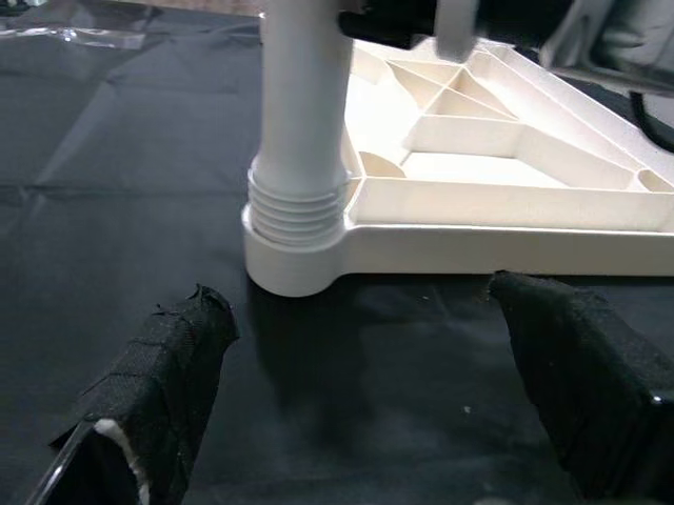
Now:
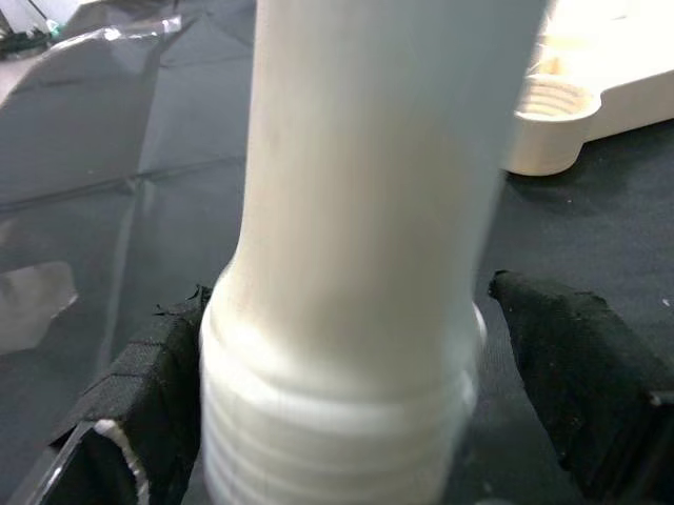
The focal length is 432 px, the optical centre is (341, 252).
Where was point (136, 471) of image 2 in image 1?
on the gripper
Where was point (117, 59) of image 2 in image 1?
[65, 62]
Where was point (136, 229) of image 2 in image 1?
[8, 243]
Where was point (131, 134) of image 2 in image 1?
[46, 142]
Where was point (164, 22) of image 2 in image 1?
[126, 37]
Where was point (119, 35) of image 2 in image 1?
[76, 38]
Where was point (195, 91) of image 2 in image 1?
[128, 113]
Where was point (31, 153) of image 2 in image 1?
out of view
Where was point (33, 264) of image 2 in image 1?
out of view
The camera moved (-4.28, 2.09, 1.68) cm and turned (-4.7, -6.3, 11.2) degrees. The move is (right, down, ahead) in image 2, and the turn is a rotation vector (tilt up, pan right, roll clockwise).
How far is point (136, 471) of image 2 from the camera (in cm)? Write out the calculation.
Match in image 1: it moves with the camera, so can't triangulate
Depth ≈ 6.3 cm
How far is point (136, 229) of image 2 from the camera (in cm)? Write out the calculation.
Match in image 1: (8, 243)
Lens distortion: small
Without the rotation = (8, 243) rotated by (4.7, 6.3, -11.2) degrees = (79, 265)
Parallax in x = 79 - 136 = -57 px
Pixels from centre = 79 - 341 = -262 px
Depth = (focal length × move right - pixels from centre × move ahead) / parallax = (432 × (-4.28) - (-262) × 1.68) / (-57) = (-1848.96 - (-440.16)) / (-57) = -1408.8 / (-57) = 24.7 cm
